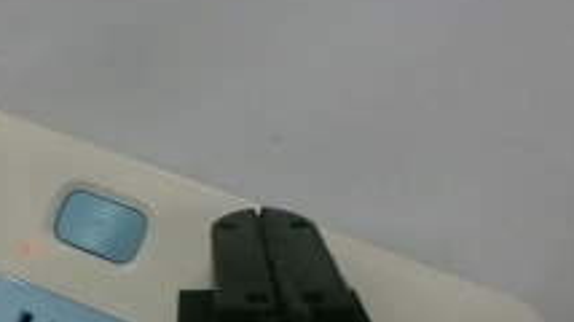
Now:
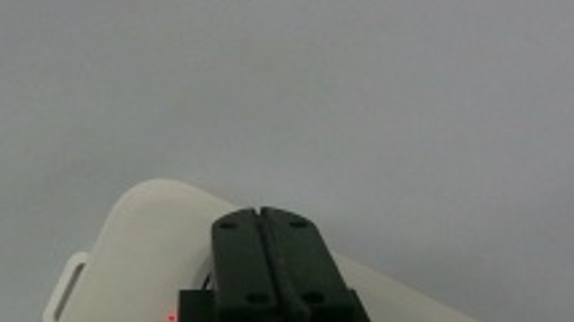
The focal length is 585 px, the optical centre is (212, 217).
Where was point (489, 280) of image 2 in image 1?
[197, 162]
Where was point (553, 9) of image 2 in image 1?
out of view
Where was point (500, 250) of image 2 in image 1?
[205, 135]
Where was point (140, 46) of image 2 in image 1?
out of view
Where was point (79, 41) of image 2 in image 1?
out of view
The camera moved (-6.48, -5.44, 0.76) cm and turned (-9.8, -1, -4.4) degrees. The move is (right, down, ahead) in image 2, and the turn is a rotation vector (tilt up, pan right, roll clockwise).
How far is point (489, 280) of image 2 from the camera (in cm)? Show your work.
In image 1: (197, 162)
Lens distortion: small
Corrected for the turn = (197, 162) rotated by (9.8, 1, 4.4) degrees = (215, 58)
Parallax in x = 215 - 489 = -274 px
Pixels from centre = 215 - 212 = 3 px
Depth = (focal length · move right - pixels from centre · move ahead) / parallax = (585 · (-6.48) - 3 · 0.76) / (-274) = (-3790.8 - 2.28) / (-274) = -3793.08 / (-274) = 13.8 cm
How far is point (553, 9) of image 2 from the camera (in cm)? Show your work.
In image 1: out of view, so can't triangulate
Depth by eye ≈ 13.7 cm
